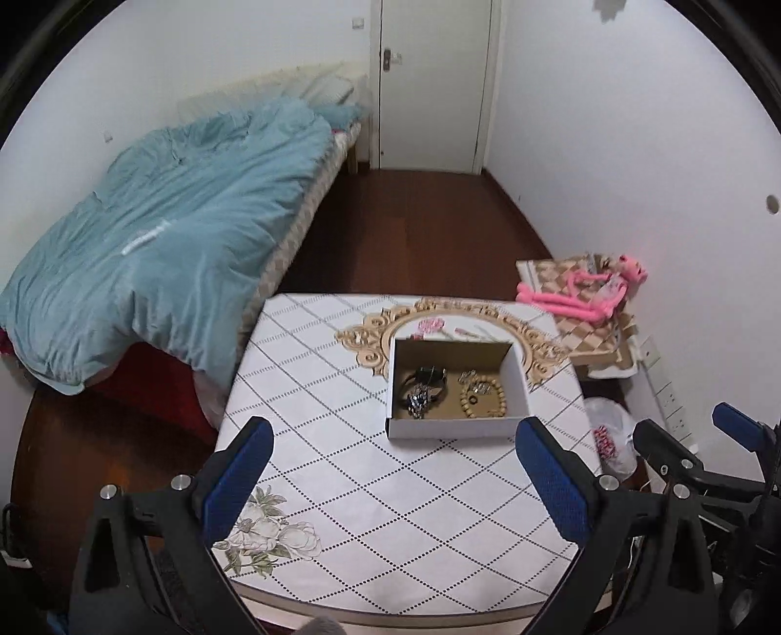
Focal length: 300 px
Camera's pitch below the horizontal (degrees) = 47
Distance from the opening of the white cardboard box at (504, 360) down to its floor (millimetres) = 72
